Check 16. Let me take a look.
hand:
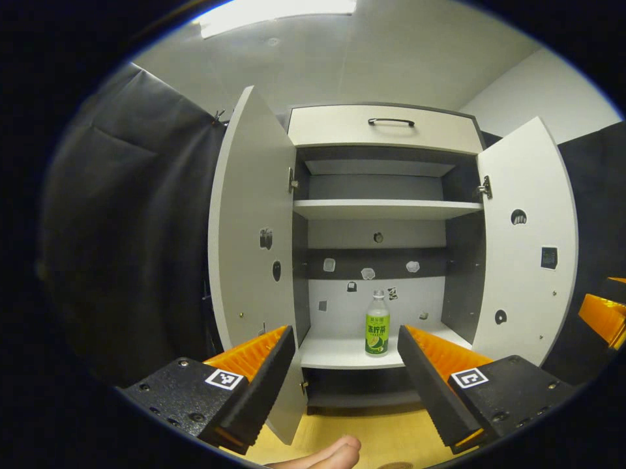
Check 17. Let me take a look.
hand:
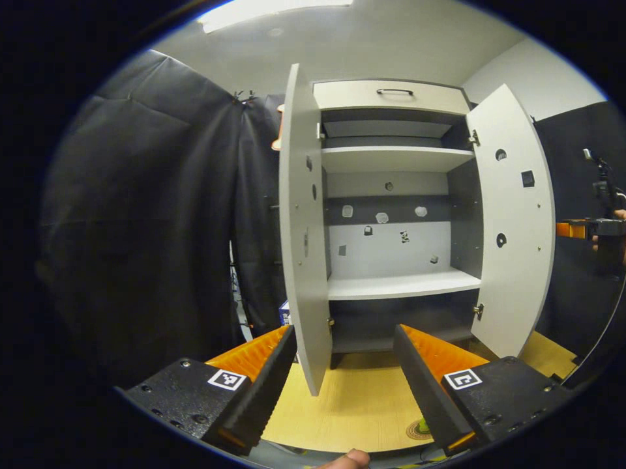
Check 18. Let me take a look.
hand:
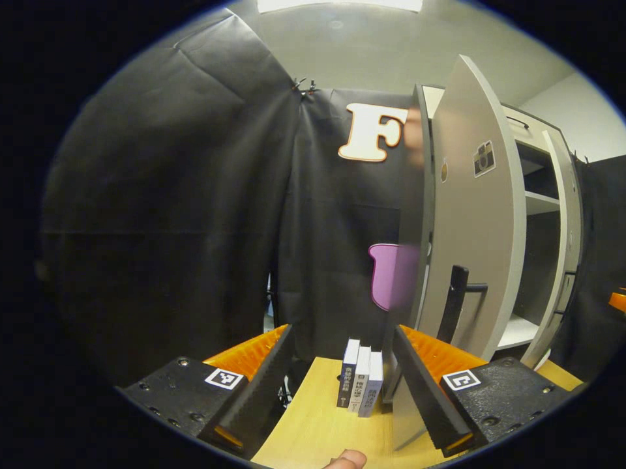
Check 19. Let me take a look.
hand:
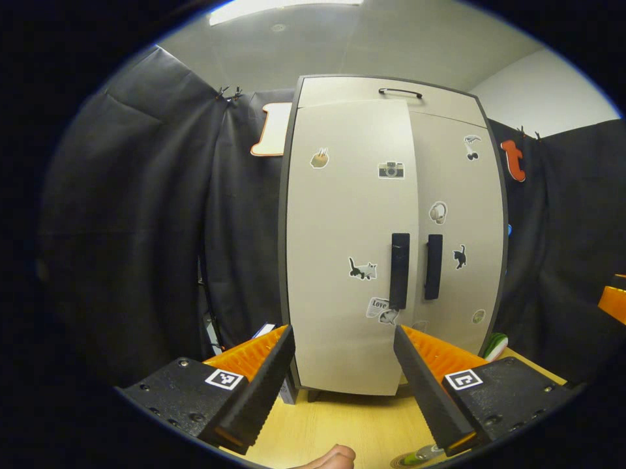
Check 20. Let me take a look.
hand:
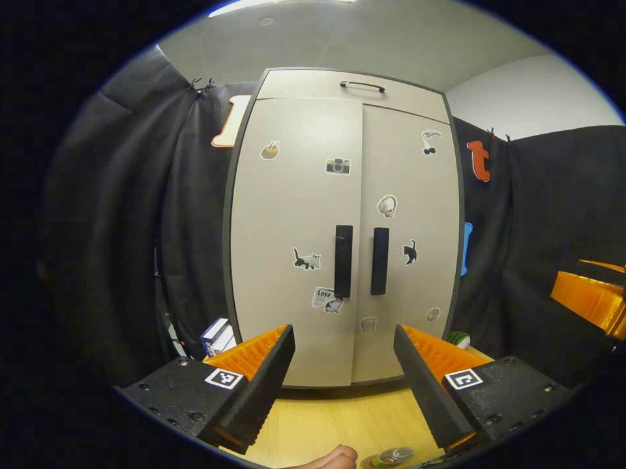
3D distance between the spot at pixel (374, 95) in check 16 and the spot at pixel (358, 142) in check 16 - 181.3 cm
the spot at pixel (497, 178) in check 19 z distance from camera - 32.5 cm
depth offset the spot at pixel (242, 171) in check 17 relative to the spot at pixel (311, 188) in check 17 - 49.3 cm
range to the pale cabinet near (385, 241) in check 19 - 35.8 cm
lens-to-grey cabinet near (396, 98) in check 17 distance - 46.7 cm
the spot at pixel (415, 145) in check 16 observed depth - 41.0 cm
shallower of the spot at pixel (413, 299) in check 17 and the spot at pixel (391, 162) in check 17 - The spot at pixel (391, 162) in check 17
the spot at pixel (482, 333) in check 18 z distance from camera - 12.2 cm
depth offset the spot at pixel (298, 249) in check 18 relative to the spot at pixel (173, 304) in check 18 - 42.4 cm
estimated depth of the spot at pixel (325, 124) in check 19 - 39.4 cm
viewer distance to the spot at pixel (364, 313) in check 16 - 65.6 cm
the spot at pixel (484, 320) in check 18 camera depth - 12.9 cm
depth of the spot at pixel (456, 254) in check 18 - 23.1 cm
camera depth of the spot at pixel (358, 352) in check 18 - 50.4 cm
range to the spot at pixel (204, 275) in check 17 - 67.9 cm
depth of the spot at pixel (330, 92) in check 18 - 75.1 cm
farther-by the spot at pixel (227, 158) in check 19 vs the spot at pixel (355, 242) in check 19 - 41.7 cm
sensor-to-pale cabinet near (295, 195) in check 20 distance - 37.1 cm
